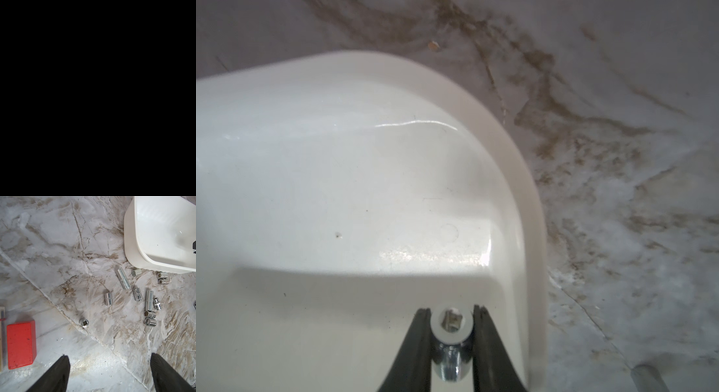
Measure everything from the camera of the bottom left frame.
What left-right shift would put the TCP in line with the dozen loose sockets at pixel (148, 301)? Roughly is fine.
Right 4 in.
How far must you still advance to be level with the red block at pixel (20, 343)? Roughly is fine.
2 in.
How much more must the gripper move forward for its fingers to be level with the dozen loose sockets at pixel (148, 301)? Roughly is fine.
7 in.
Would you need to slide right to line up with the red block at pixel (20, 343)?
No.
